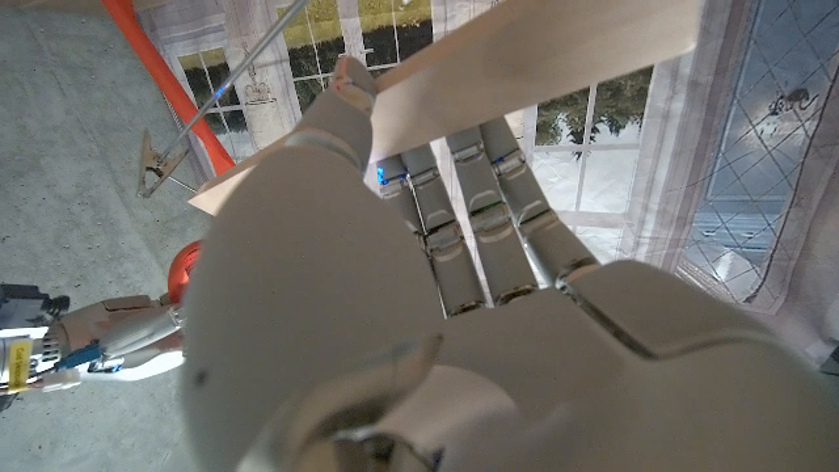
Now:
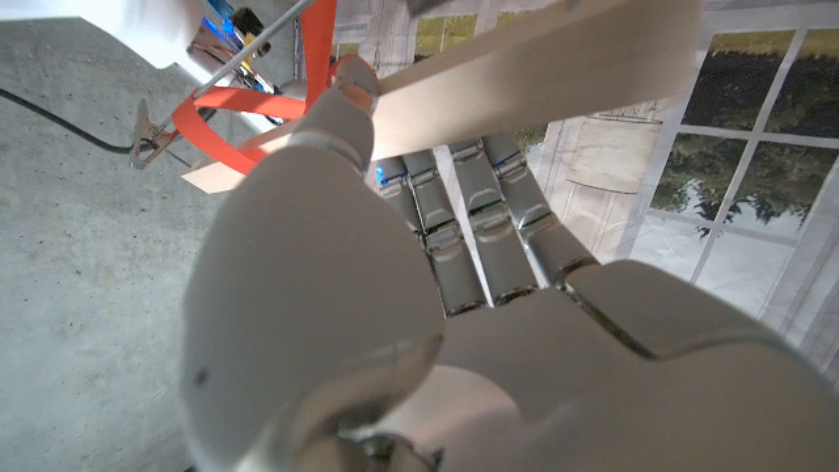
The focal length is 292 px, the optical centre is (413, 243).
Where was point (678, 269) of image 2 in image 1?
[566, 190]
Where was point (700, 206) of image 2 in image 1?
[571, 134]
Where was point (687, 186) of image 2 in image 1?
[558, 120]
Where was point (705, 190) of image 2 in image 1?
[571, 120]
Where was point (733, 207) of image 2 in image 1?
[593, 129]
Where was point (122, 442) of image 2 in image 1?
out of view
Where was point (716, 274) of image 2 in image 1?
[593, 186]
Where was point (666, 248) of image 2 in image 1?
[555, 176]
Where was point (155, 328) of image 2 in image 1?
[132, 407]
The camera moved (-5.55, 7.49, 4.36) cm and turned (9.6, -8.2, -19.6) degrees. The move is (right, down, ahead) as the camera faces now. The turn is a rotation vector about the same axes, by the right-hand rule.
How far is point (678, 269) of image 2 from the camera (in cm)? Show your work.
In image 1: (566, 190)
Lens distortion: small
With the camera's turn undone = (566, 190) rotated by (-9.6, 8.2, 19.6) degrees = (625, 303)
Parallax in x = 625 - 678 = -53 px
Pixels from centre = 625 - 413 = 212 px
Depth = (focal length * move right - pixels from centre * move ahead) / parallax = (292 * (-5.55) - 212 * 4.36) / (-53) = (-1620.6 - 924.32) / (-53) = -2544.92 / (-53) = 48.0 cm
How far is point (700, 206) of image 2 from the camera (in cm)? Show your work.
In image 1: (571, 134)
Lens distortion: small, but non-square pixels can throw off triangulation
Depth: about 45.1 cm
